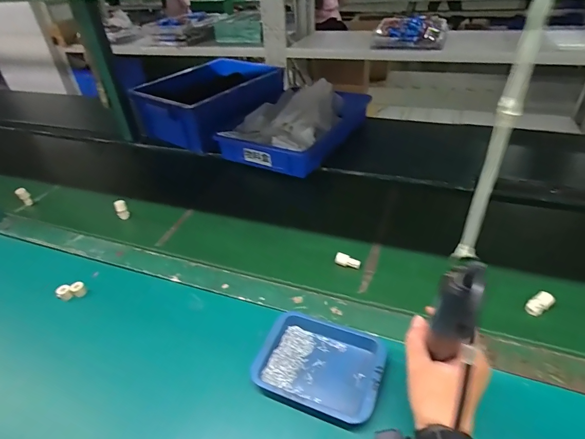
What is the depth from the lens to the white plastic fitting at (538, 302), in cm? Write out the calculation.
Opposite edges: (527, 313), (551, 294)
Actual size parallel to the image plane ≈ 4.7 cm
Size in pixels = √((551 - 527)² + (313 - 294)²) = 31 px
Focal length ≈ 360 px
Distance = focal length × actual size / size in pixels = 360 × 4.7 / 31 = 54.6 cm
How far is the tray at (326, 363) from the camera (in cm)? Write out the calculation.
Opposite edges: (262, 345), (378, 391)
Actual size parallel to the image plane ≈ 16.7 cm
Size in pixels = √((378 - 262)² + (391 - 345)²) = 125 px
Distance = focal length × actual size / size in pixels = 360 × 16.7 / 125 = 48.1 cm
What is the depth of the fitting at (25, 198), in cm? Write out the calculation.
Opposite edges: (17, 188), (32, 205)
Actual size parallel to the image plane ≈ 5.4 cm
Size in pixels = √((32 - 17)² + (205 - 188)²) = 23 px
Distance = focal length × actual size / size in pixels = 360 × 5.4 / 23 = 84.5 cm
